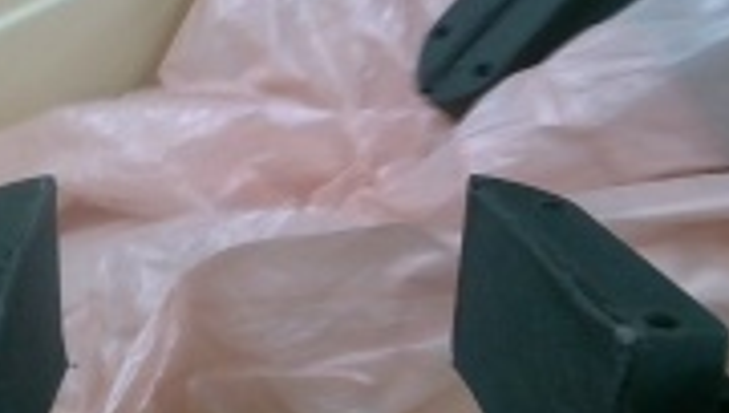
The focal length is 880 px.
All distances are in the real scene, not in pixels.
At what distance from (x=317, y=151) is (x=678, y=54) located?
0.08m

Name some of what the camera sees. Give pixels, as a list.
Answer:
- bag (293, 208)

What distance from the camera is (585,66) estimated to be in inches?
5.78

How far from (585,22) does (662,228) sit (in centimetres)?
5.1

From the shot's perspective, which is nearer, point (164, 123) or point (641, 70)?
point (641, 70)

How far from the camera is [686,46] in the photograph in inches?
5.22

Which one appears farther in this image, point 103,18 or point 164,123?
point 103,18

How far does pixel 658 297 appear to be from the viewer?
0.266ft

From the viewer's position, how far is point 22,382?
8.2 centimetres

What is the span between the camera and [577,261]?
0.09 metres

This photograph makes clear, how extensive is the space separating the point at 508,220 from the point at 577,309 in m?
0.01

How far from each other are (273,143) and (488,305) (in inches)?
3.77

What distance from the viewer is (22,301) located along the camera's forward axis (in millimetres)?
82

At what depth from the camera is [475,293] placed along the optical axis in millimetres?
102

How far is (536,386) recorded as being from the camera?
9.0cm

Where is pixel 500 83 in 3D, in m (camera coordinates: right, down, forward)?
(0.024, -0.023, 0.169)

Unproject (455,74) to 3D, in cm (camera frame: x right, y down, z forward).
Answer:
(1.6, -2.5, 17.5)

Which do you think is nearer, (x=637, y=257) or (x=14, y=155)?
(x=637, y=257)
